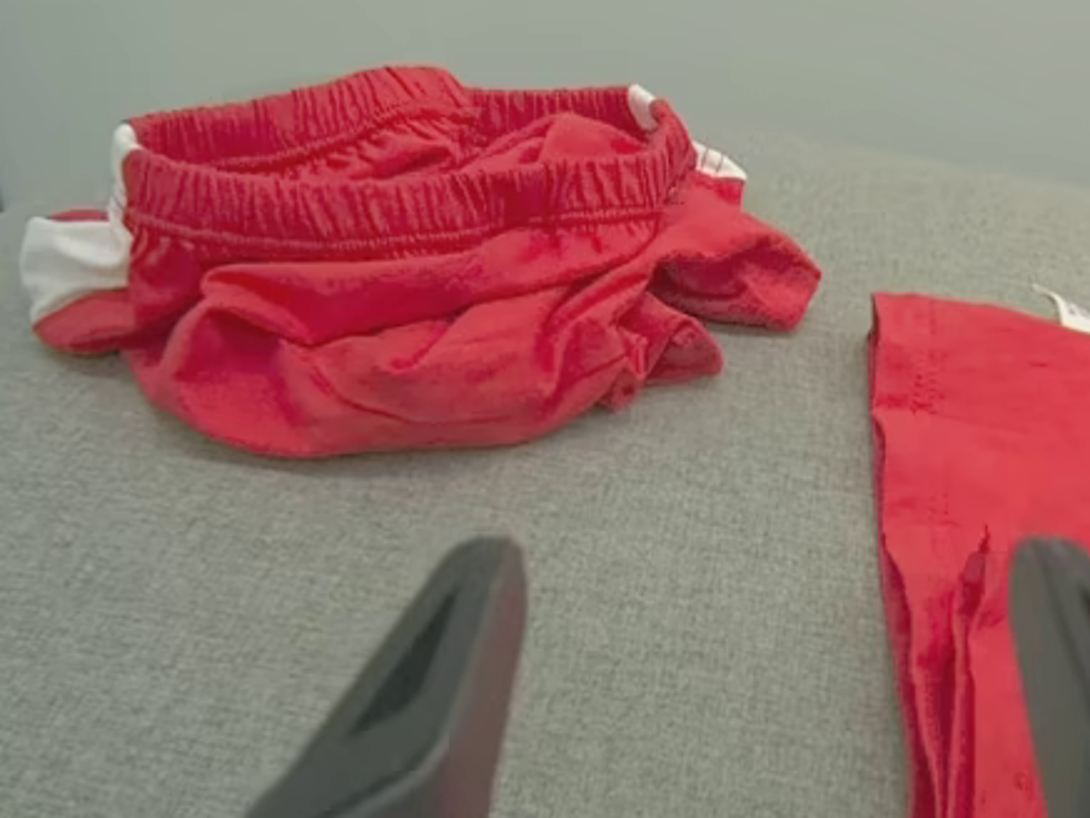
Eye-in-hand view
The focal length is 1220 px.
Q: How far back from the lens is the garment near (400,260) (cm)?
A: 29.5 centimeters
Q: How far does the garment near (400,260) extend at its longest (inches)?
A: 8.0 inches
